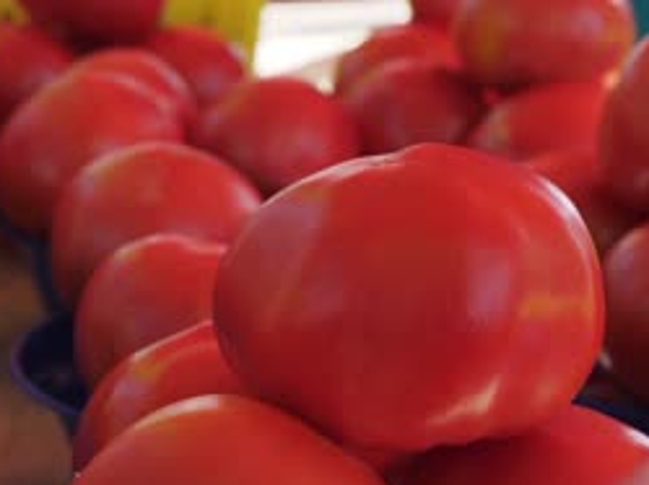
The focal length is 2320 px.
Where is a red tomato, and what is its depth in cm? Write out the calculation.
Pixel: (414, 299)
Endpoints: (216, 304), (600, 294)
Span in the image = sqrt((600 - 216)^2 + (304 - 294)^2) = 384 px
Actual span ≈ 8.6 cm
Distance = focal length * actual span / span in the image = 2320 * 8.6 / 384 = 52.0 cm
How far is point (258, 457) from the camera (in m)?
0.505
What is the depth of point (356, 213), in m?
0.523
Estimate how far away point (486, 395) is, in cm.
52.1
